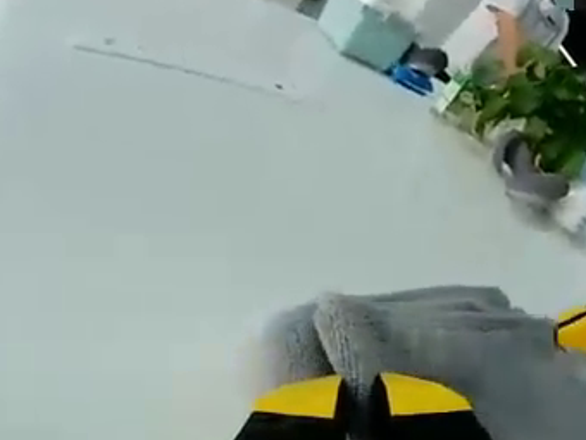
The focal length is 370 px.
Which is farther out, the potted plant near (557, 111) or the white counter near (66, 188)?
the potted plant
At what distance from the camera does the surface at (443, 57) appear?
28.3 inches
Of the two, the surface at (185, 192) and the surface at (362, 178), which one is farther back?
the surface at (362, 178)
